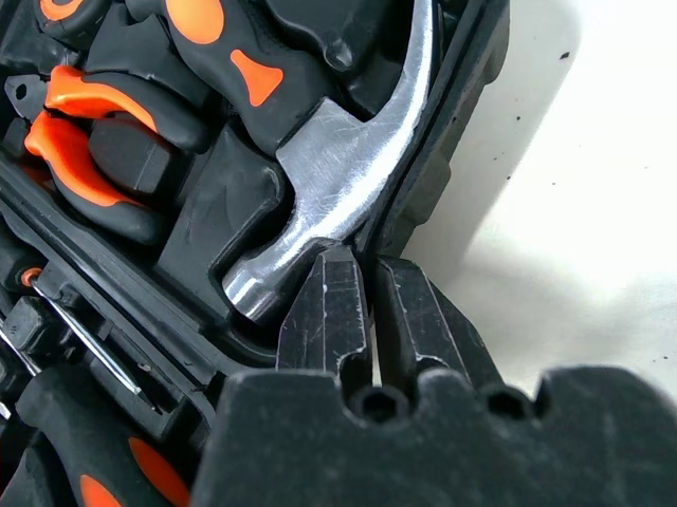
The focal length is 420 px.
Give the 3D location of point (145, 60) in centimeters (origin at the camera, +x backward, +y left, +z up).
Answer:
(-14.7, 6.8, 7.0)

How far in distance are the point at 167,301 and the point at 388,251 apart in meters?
0.068

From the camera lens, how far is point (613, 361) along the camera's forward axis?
0.342 feet

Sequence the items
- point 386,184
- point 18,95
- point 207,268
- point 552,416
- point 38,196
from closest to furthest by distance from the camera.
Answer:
point 552,416, point 386,184, point 207,268, point 38,196, point 18,95

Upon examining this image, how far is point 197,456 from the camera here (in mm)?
134

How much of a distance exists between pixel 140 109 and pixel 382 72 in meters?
0.084

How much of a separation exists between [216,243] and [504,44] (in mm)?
94

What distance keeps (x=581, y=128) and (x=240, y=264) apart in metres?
0.103

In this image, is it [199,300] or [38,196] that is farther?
[38,196]

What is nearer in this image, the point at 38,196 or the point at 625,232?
the point at 625,232

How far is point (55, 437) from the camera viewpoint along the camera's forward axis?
0.459ft

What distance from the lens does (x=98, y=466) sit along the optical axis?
13.0 cm

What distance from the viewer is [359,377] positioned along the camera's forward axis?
0.214 ft

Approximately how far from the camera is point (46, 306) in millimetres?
160

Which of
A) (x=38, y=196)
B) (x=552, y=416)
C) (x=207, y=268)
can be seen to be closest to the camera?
(x=552, y=416)

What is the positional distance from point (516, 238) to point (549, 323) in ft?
0.082

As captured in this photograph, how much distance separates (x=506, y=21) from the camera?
0.098m

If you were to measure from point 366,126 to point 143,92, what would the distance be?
8.7cm

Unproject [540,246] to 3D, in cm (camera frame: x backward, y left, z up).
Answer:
(-11.6, -5.7, 0.3)

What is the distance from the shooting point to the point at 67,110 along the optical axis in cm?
16.6

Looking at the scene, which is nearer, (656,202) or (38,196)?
(656,202)

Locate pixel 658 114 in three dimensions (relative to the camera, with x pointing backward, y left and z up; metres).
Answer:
(-0.111, -0.086, 0.038)

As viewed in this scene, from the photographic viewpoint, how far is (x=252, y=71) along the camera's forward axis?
0.405 ft
